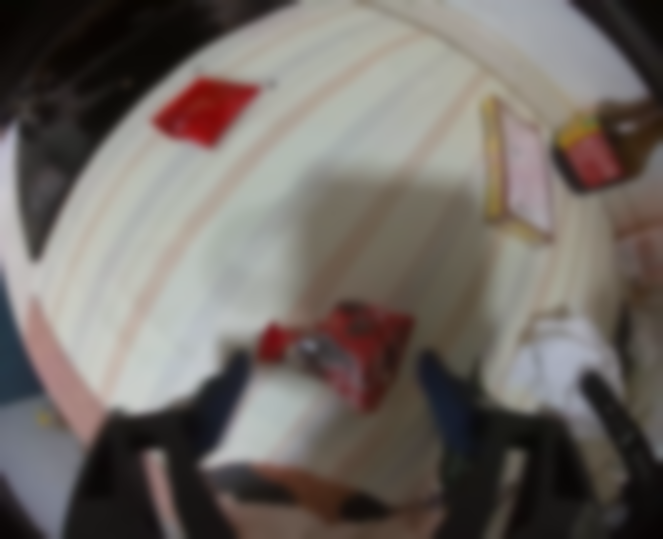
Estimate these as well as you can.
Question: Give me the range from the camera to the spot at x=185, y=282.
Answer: Estimated at 5.7 inches.

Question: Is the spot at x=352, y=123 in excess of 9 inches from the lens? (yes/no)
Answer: No

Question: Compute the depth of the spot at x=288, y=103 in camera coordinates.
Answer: 6.2 inches from the camera.

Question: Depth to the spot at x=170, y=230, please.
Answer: Roughly 5.7 inches.

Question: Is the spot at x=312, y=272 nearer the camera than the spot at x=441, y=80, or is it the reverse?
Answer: the spot at x=312, y=272

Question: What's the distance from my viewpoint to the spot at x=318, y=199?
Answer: Maybe 6.2 inches.

